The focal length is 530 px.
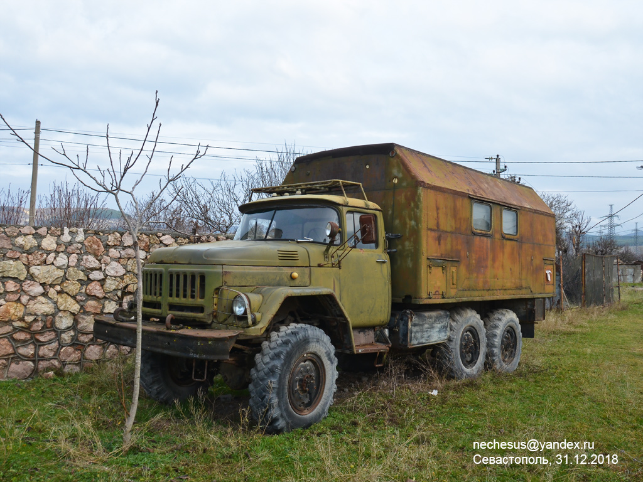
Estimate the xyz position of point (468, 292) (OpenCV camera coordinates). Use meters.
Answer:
(2.19, 0.77, 7.84)

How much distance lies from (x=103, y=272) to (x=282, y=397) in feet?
13.5

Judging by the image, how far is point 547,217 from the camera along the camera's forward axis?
33.6ft

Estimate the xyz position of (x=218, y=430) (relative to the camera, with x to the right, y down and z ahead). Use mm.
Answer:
(-975, 1797, 5016)

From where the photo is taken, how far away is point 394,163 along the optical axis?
7.14 metres

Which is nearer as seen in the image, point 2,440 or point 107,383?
point 2,440

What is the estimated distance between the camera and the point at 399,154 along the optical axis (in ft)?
23.3

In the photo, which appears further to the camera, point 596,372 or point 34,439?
point 596,372

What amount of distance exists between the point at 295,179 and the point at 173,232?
7.28 feet

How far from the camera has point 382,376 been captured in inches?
292

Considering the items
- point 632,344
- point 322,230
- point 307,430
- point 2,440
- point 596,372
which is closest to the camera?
point 2,440

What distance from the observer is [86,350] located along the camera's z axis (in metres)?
7.49

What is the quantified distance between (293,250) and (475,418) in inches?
106

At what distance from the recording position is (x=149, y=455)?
437 centimetres

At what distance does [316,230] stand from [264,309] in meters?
1.49

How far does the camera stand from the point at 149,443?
462 centimetres

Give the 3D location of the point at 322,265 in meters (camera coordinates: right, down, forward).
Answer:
(0.01, 0.28, 5.91)

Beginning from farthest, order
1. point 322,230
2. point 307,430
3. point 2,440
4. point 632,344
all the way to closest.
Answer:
point 632,344, point 322,230, point 307,430, point 2,440

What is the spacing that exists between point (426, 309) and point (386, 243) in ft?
4.17

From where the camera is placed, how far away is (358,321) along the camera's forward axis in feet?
20.8

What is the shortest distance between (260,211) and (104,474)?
349 centimetres

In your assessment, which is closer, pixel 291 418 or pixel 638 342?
pixel 291 418

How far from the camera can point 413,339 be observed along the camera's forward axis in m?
6.91
